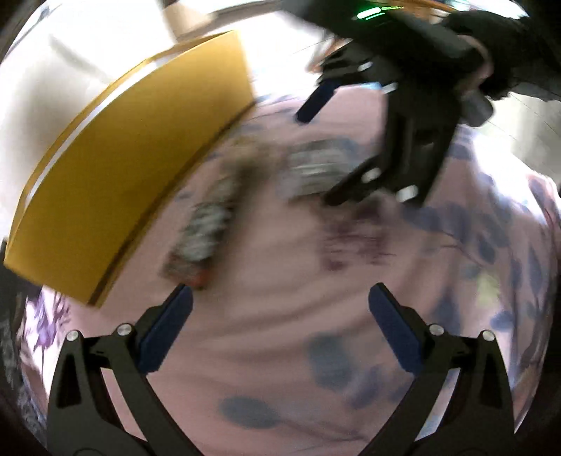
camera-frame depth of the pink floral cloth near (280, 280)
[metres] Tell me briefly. I'd estimate 0.166 metres.
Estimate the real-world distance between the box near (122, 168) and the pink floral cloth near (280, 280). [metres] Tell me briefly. roughly 0.169 metres
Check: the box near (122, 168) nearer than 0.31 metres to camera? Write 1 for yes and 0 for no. 1
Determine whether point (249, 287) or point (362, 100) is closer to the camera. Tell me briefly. Point (249, 287) is closer.
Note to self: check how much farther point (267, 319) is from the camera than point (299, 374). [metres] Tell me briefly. It's 0.025 metres deeper.
